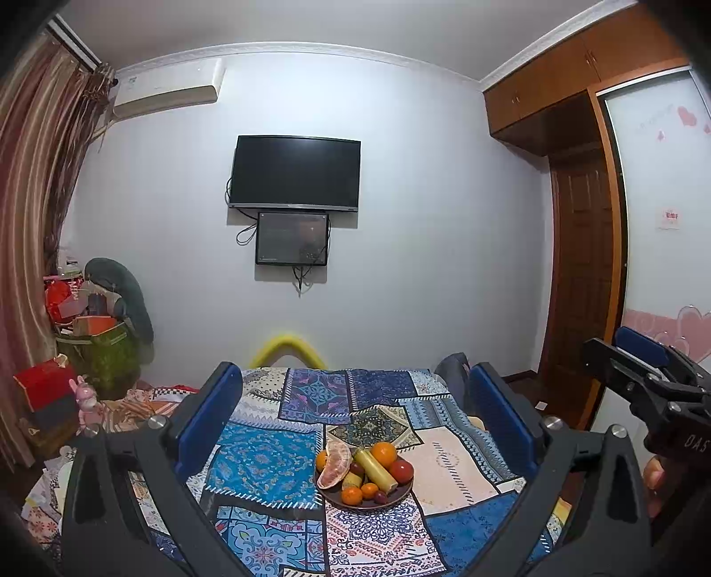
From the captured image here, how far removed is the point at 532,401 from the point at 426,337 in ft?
3.501

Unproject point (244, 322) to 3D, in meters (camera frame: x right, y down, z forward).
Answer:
(-0.653, 0.210, 1.486)

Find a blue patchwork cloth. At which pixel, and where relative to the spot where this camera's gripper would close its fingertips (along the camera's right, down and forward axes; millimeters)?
[262, 461], offset (-195, 330, 327)

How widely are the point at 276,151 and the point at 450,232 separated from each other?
1.197m

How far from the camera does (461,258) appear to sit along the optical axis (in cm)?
175.0

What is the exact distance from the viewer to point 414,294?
169.9 centimetres

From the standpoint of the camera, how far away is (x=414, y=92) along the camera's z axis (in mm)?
1553

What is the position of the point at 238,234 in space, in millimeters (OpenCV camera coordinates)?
(-668, -294, 1433)

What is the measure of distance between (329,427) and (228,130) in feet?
5.420

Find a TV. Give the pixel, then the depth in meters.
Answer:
(295, 174), 1.402 meters

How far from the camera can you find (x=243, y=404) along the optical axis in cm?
64.7

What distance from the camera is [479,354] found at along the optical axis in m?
1.886

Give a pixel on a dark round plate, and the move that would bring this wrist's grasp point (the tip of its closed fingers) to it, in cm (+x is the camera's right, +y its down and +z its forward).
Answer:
[391, 501], offset (6.2, 34.8, 24.2)

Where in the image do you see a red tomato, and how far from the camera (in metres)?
[402, 471], 0.423 metres

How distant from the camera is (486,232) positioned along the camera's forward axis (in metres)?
1.779

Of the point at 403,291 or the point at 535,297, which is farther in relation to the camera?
the point at 535,297

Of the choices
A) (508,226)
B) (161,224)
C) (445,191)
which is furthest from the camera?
(508,226)

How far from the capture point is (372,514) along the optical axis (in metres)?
0.354

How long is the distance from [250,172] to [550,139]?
214.4 cm

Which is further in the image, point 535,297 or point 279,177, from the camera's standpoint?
point 535,297

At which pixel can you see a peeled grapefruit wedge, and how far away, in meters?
[334, 465], 0.429 meters

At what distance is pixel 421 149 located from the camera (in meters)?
1.611
